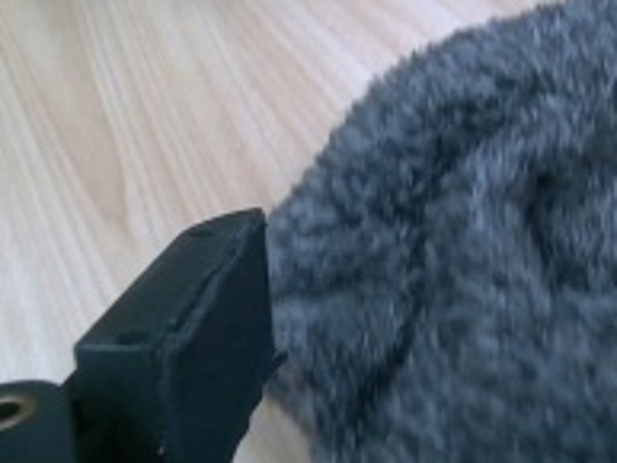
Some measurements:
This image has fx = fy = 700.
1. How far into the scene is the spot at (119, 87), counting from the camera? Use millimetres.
About 225 millimetres.
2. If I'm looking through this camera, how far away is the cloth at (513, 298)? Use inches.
About 6.2 inches.
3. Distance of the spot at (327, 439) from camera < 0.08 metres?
No.
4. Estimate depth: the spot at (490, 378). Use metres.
About 0.149 metres.
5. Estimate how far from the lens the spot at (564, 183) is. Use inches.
About 6.9 inches.
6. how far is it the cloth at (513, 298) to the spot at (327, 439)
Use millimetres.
About 52 millimetres.
